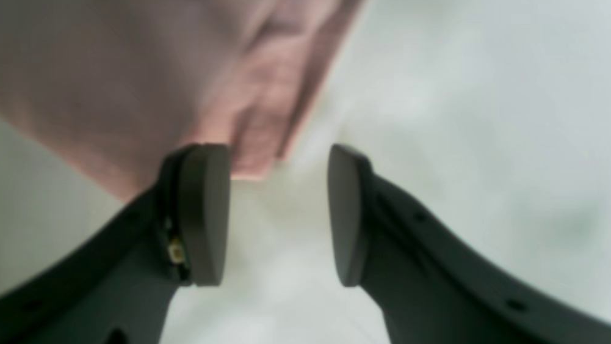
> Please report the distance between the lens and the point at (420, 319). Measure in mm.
71 millimeters.
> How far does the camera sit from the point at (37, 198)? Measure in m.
0.18 meters.
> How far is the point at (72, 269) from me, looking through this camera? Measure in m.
0.06 meters.
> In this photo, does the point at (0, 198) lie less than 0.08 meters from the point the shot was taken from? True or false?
False.
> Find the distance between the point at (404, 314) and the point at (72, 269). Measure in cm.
7 centimeters.
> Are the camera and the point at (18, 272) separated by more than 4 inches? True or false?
True.
